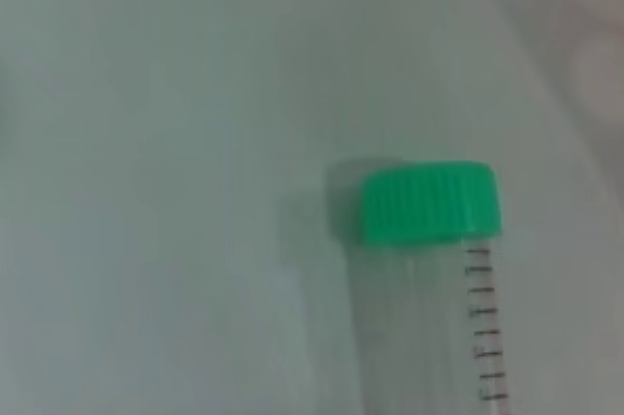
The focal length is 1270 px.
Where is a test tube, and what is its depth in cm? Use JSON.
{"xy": [422, 265], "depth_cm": 19.2}
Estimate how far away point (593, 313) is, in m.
0.202
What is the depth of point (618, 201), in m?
0.209
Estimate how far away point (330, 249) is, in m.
0.189
